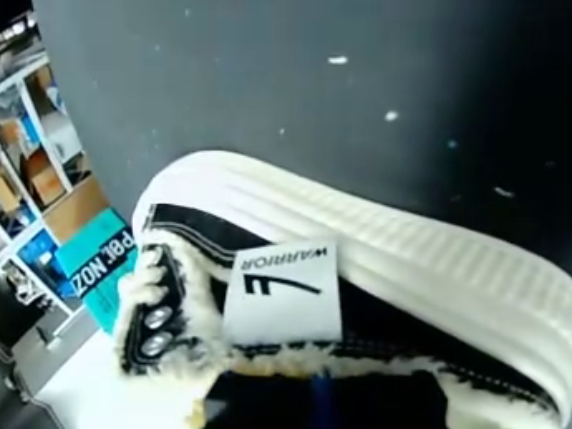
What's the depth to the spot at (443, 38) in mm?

70 millimetres

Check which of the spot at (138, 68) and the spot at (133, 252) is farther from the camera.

The spot at (133, 252)

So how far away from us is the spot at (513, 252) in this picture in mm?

88 millimetres

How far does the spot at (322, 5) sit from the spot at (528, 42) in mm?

57 millimetres

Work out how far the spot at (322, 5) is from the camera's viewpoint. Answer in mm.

86 millimetres

